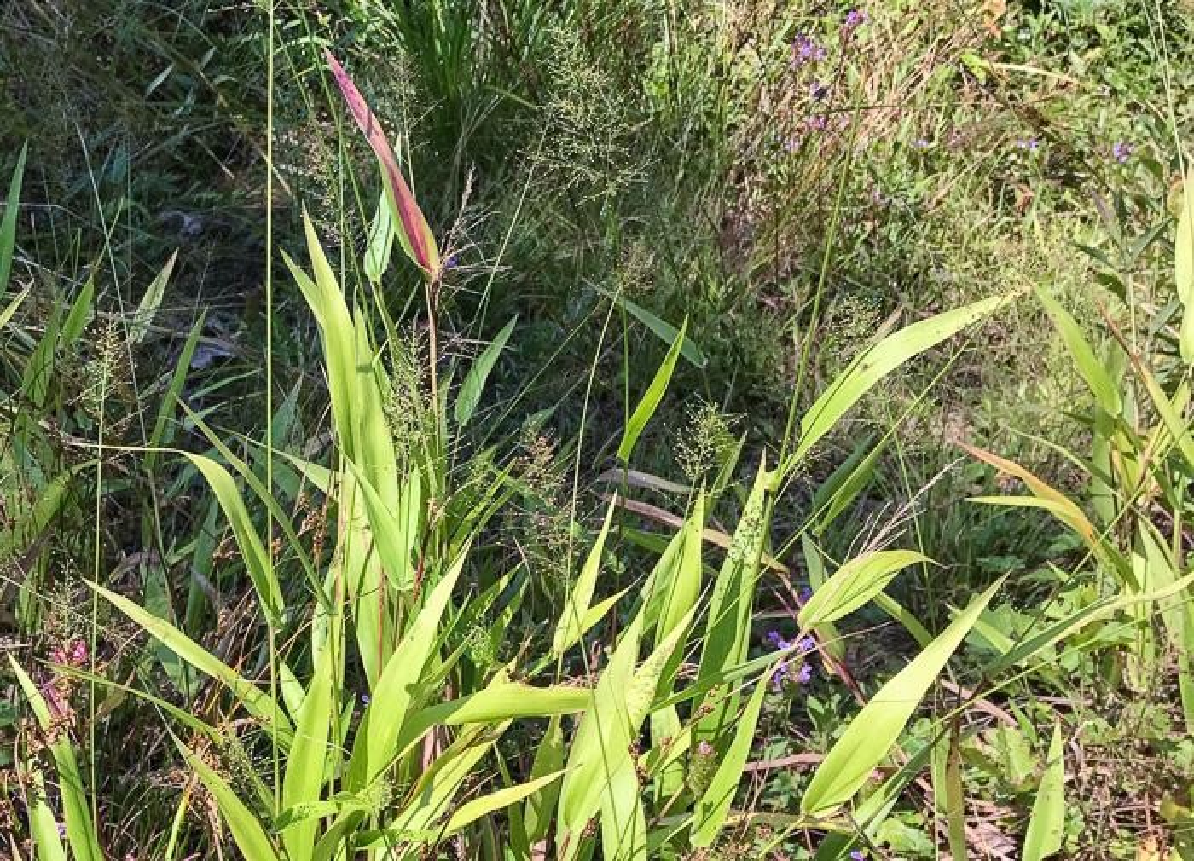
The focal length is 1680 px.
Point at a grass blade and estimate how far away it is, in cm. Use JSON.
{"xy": [884, 718], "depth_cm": 94.5}
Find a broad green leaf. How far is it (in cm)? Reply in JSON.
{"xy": [734, 602], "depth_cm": 102.6}
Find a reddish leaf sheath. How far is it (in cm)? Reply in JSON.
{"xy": [393, 173], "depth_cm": 96.9}
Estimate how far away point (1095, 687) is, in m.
1.320
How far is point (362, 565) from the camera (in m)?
1.046
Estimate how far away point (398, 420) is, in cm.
98.1
